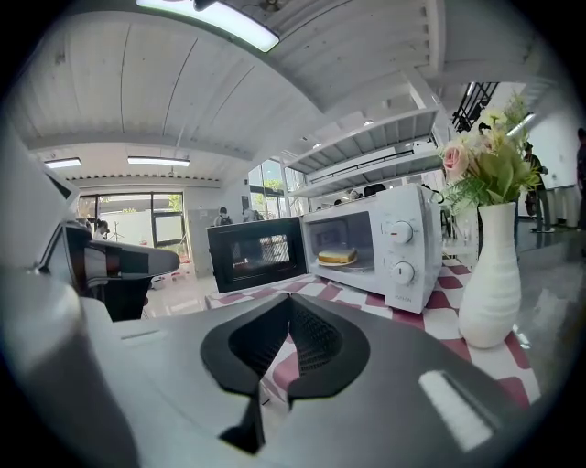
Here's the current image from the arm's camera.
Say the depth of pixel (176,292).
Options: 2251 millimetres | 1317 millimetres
2251 millimetres
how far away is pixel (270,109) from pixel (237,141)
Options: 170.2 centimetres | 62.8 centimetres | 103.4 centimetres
103.4 centimetres
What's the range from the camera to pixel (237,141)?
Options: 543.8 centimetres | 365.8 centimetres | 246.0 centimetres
246.0 centimetres
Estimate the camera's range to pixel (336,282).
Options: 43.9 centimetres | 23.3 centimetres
43.9 centimetres
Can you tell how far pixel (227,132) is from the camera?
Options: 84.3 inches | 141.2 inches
84.3 inches
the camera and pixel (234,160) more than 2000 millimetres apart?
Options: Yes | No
Yes
